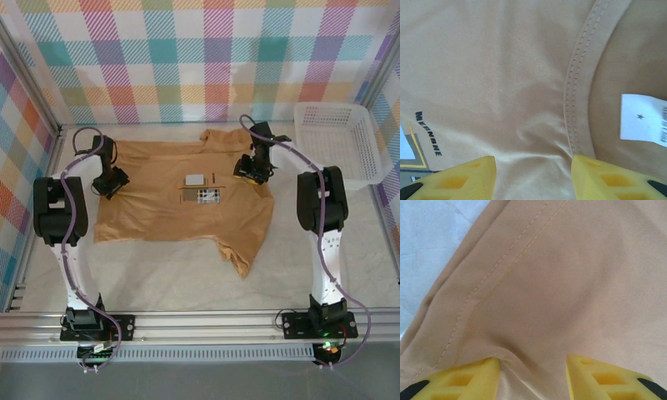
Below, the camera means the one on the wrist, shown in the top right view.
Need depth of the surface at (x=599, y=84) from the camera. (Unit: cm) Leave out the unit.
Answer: 9.1
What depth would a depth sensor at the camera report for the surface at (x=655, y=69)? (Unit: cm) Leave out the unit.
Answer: 8.0
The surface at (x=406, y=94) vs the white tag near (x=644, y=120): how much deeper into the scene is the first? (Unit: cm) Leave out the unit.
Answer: 6.1
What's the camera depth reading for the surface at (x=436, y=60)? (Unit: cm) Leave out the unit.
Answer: 12.5
